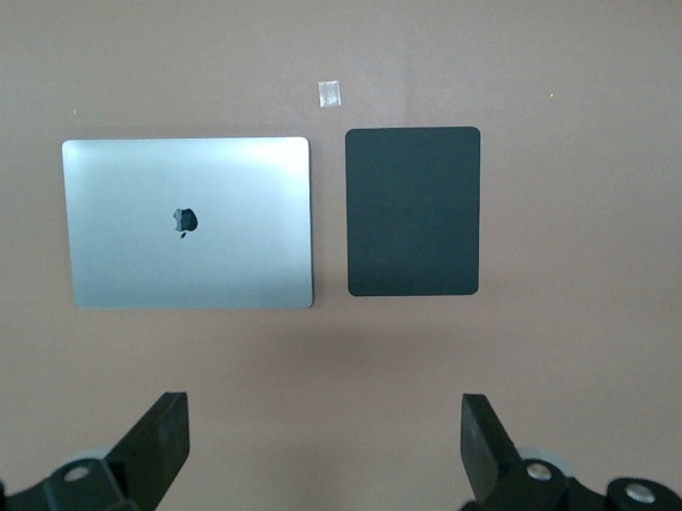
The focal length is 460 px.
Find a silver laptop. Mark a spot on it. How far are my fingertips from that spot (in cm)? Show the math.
Where the fingertips would meet: at (325, 404), depth ≈ 16.4 cm
Silver laptop: at (182, 223), depth ≈ 57.1 cm
Forward = object depth − fingertip depth = 57.1 − 16.4 = 40.7 cm
Right of the fingertips ≈ -20.3 cm
Down from the fingertips ≈ -6.9 cm
Distance = √(forward² + right² + down²) = √(40.7² + (-20.3)² + (-6.9)²) = 46.0 cm
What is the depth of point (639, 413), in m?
0.596
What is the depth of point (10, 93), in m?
0.564
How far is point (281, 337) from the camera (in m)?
0.594
